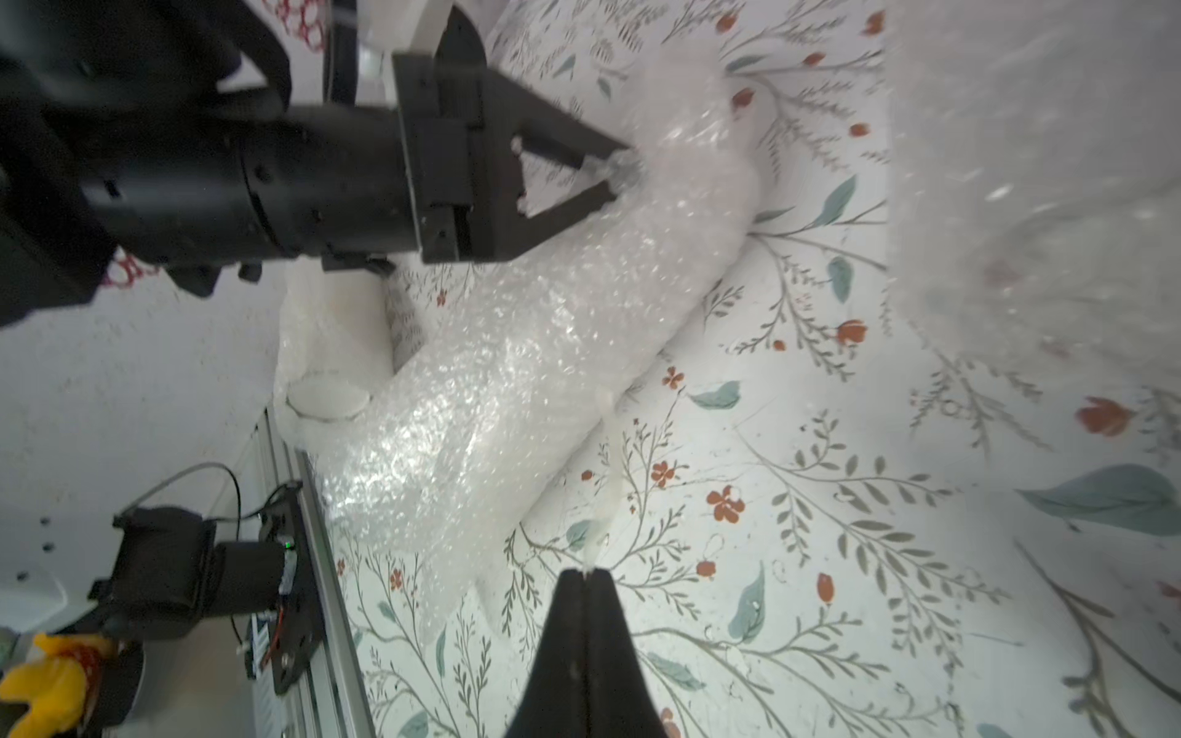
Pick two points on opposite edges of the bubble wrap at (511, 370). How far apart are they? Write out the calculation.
Real size ≈ 28.4 cm
Endpoints: (371, 543), (729, 105)
Size in pixels = √((729 - 371)² + (543 - 105)²) = 566 px
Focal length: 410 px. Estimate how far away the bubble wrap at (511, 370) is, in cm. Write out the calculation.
Depth = focal length × real size / size in pixels = 410 × 28.4 / 566 = 20.6 cm
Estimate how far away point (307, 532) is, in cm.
42.6
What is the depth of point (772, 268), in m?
0.222
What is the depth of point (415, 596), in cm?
31.2
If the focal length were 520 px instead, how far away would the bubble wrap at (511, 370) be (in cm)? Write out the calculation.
Depth = focal length × real size / size in pixels = 520 × 28.4 / 566 = 26.1 cm
